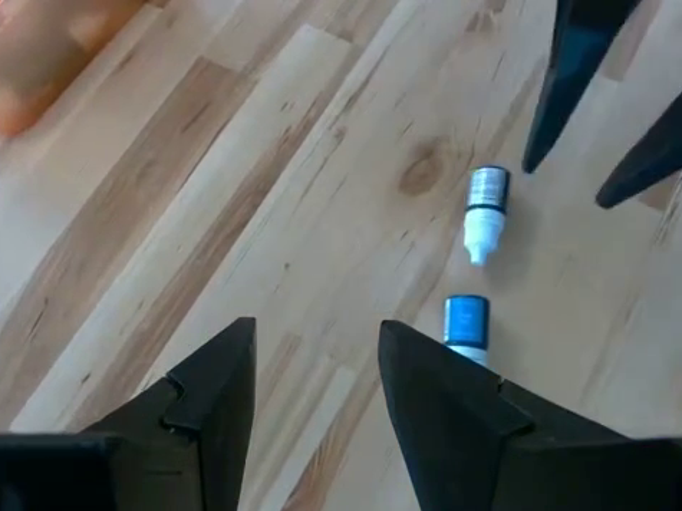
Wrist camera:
[INFO] claw tip to the blue-bodied bottle @ [468, 316] distance: 0.12 m.
